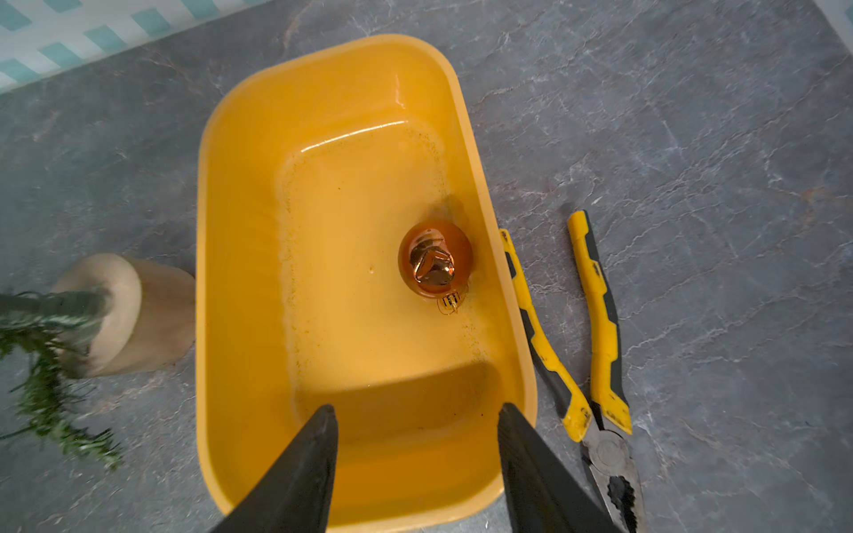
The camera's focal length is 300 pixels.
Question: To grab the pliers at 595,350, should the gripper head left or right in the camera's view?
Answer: right

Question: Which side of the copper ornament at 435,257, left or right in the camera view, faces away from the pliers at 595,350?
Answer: left

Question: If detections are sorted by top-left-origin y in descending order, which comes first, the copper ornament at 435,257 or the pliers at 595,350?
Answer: the pliers

